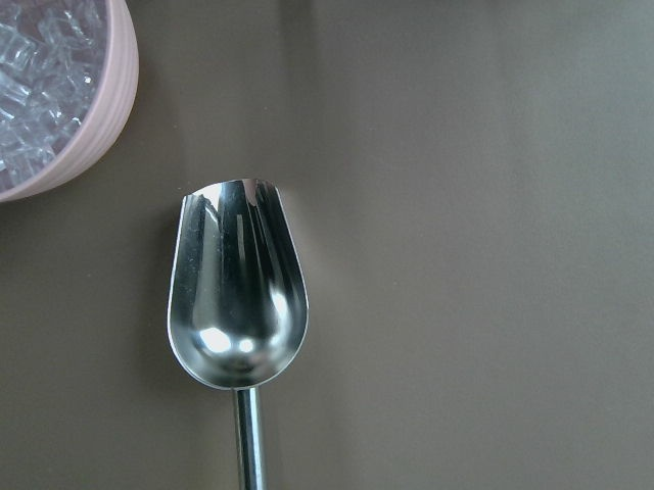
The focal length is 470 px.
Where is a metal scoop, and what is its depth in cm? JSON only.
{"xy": [237, 301], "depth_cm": 33.8}
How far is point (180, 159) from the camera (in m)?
0.360
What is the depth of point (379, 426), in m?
0.348
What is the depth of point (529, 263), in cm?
33.6
